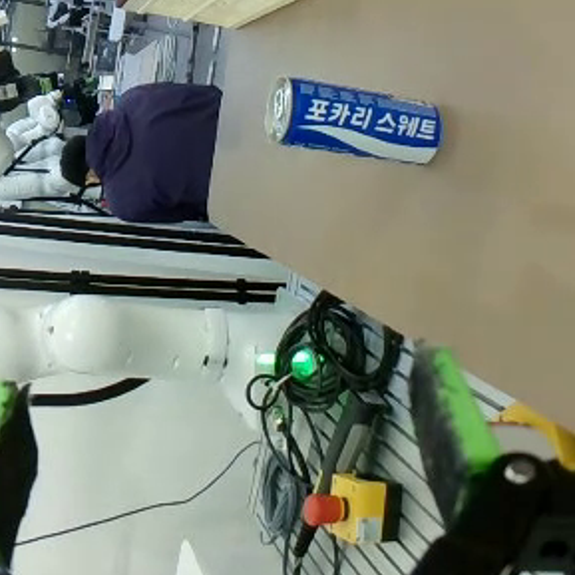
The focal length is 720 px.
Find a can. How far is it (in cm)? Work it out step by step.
Pixel: (357, 122)
Endpoints: (269, 108), (442, 135)
Apparent size = √((442 - 269)² + (135 - 108)²) = 175 px
True size ≈ 13.7 cm
Distance = focal length × true size / apparent size = 720 × 13.7 / 175 = 56.4 cm
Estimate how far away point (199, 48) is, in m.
3.358
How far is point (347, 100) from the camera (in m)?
0.540
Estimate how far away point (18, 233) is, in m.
1.825
